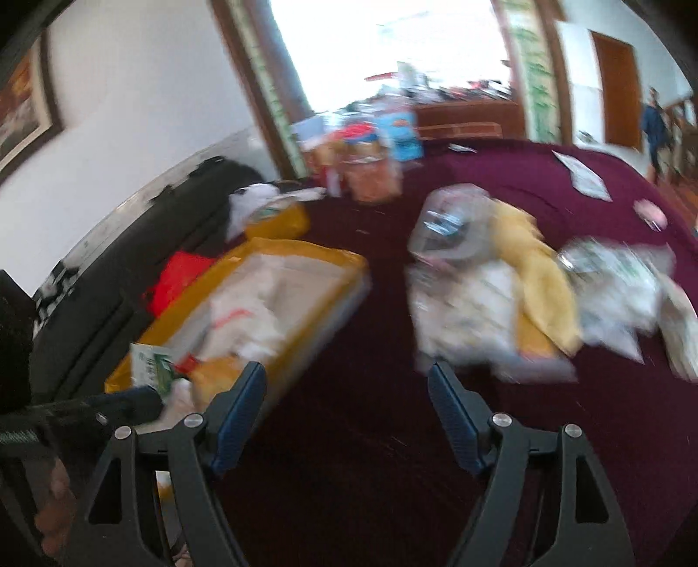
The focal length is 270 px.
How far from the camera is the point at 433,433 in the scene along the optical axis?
0.502 ft

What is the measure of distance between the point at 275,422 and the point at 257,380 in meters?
0.113

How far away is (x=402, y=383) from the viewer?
0.619 feet

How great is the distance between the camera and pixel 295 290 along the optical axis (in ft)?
1.003

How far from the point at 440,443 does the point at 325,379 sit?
105mm

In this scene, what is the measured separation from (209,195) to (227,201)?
0.109m

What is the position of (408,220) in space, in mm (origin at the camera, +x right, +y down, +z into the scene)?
(85, -102, 362)

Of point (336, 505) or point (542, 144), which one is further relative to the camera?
point (542, 144)

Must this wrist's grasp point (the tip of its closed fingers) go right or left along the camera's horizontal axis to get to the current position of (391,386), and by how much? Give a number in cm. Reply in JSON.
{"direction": "right", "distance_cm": 3.1}

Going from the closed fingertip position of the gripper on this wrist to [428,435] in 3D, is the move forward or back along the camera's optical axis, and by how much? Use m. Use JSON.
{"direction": "forward", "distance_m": 0.024}

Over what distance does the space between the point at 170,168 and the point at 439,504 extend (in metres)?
1.644

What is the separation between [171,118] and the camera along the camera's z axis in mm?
994

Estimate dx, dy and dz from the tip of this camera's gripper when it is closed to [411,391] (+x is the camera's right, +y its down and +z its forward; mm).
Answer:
(45, 35, 53)

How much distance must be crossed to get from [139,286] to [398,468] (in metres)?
1.197

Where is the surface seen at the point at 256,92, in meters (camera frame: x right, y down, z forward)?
(-0.567, -1.248, 1.251)

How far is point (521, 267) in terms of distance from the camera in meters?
0.175

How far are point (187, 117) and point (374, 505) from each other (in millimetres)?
1734

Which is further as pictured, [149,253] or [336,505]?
[149,253]

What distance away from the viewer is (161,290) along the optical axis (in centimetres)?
80.8

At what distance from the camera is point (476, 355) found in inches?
6.36

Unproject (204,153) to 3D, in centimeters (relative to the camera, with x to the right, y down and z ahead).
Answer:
(-84.2, -81.9, 125.4)

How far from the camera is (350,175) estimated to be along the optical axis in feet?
1.355

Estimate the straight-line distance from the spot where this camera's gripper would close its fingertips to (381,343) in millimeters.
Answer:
98

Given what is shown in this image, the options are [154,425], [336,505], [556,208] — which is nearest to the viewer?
[336,505]

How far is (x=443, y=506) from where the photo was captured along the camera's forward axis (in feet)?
0.373

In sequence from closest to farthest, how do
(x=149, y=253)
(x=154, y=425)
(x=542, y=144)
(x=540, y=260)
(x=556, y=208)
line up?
(x=540, y=260)
(x=154, y=425)
(x=556, y=208)
(x=542, y=144)
(x=149, y=253)

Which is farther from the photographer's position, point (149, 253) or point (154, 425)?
point (149, 253)
